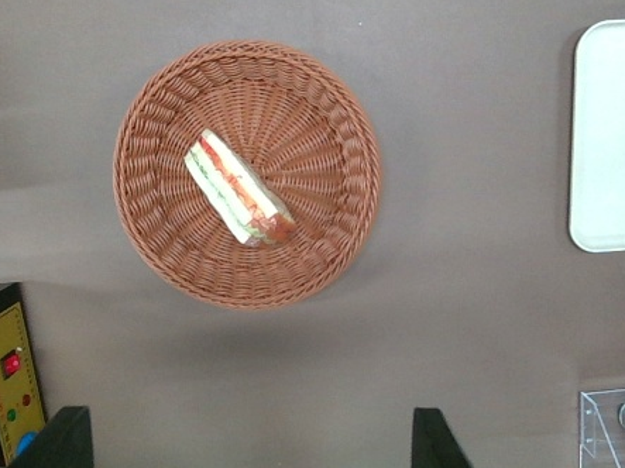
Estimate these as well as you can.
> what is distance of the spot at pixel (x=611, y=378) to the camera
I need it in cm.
About 71 cm from the camera.
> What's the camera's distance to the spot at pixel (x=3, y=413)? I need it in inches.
I'd say 23 in.
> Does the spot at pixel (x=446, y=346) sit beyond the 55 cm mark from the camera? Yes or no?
yes
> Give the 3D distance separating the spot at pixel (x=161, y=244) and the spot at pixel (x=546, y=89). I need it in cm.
They're about 48 cm apart.
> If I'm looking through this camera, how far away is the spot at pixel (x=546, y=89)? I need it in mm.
Around 637 mm.
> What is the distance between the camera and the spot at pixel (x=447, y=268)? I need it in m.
0.68 m or so.
